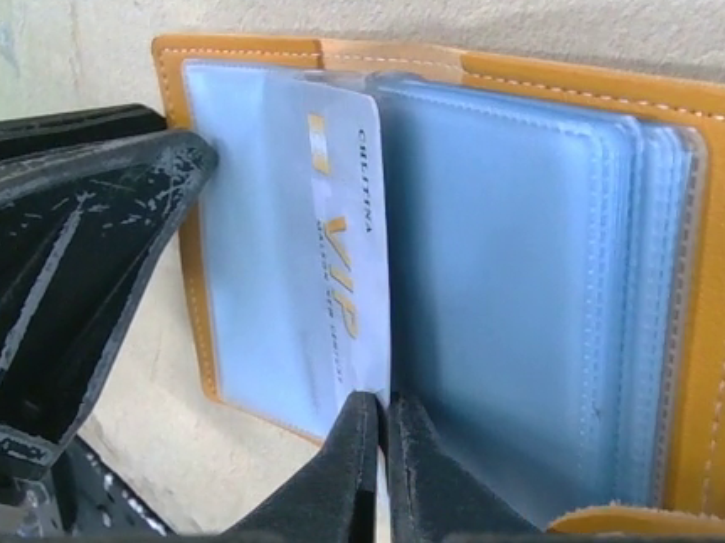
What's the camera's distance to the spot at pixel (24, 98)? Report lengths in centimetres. Along the camera's viewing axis, the spot at pixel (24, 98) is 26.2 centimeters out.
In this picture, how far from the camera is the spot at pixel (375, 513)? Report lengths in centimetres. The photo places the spot at pixel (375, 513) at a depth of 8.3 centimeters.
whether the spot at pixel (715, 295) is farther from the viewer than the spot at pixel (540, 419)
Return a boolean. False
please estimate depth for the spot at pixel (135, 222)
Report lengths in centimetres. The distance between the lens and the spot at pixel (135, 222) is 17.0 centimeters.
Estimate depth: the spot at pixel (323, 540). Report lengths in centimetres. The estimated depth of the spot at pixel (323, 540) from the camera is 7.3 centimeters.
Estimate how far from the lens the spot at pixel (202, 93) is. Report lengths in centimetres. The camera sees the spot at pixel (202, 93) at a depth of 17.3 centimeters.
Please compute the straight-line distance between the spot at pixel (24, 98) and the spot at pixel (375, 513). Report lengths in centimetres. Taking depth into account, the spot at pixel (24, 98) and the spot at pixel (375, 513) are 23.2 centimeters apart.
